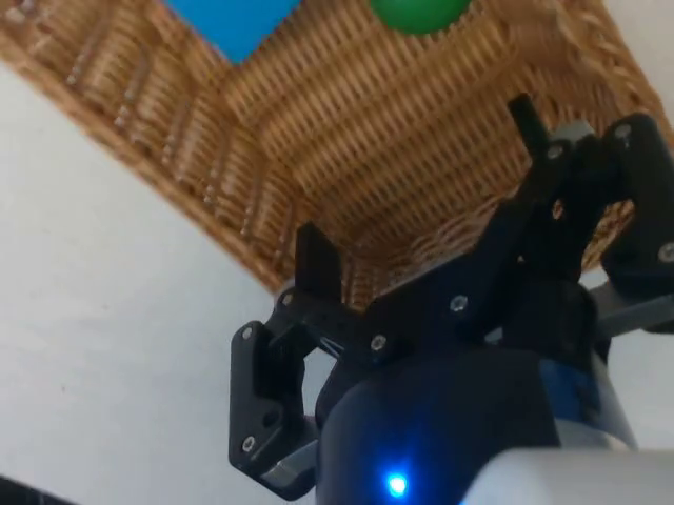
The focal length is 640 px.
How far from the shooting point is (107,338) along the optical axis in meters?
0.46

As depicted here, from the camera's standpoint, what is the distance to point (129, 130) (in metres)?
0.27

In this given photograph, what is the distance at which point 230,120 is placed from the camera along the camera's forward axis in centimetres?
31.2

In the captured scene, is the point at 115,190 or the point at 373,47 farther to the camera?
the point at 115,190

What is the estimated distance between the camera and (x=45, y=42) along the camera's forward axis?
25.1 centimetres

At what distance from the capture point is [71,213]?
0.38 meters

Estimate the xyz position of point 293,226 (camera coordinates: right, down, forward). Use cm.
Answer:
(-2.4, -1.9, 33.2)

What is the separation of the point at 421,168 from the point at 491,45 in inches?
2.70

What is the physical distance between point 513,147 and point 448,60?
0.191 feet

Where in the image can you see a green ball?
(420, 14)

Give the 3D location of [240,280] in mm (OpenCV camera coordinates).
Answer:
(-63, 11, 412)

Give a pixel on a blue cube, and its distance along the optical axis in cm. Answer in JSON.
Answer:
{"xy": [234, 21], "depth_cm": 22.4}

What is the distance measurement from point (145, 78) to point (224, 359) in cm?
24.2

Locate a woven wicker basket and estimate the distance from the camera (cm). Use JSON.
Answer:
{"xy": [421, 179], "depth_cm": 33.2}

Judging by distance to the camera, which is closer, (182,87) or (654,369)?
(182,87)

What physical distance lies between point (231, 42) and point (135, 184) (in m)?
0.16

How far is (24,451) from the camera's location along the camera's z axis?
0.58 metres

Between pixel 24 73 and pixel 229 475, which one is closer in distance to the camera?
pixel 24 73

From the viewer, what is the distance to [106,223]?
38.5cm

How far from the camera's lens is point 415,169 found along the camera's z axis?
32.8cm
